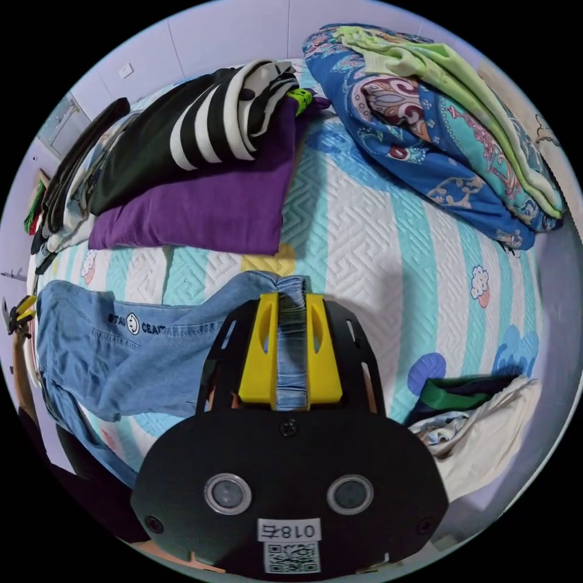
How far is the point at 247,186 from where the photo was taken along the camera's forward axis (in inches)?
4.59

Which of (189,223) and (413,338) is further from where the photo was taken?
(413,338)

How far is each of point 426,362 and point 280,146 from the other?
0.266 metres

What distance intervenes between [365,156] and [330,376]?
267mm

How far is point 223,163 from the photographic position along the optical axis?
104 millimetres

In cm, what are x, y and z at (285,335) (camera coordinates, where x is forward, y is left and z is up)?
(14.5, 0.8, -3.3)

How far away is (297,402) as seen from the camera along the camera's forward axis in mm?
141

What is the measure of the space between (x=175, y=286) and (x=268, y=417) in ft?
0.568

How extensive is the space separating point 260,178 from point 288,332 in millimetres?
130

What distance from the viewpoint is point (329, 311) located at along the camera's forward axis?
10.0cm

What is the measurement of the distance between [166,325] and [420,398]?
0.974 feet

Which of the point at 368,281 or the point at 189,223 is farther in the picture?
the point at 368,281

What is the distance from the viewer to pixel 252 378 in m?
0.066

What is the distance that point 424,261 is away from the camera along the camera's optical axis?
0.553 feet

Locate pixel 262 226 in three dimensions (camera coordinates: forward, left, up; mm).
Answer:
(128, 26, 56)

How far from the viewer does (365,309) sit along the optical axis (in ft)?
0.532

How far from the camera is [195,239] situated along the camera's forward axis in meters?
0.134

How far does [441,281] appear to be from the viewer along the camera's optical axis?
0.548 feet

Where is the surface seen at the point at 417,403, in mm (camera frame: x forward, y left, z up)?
(147, -144, -124)

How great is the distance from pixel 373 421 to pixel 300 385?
4.15 inches

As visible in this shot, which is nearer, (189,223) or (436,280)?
(189,223)
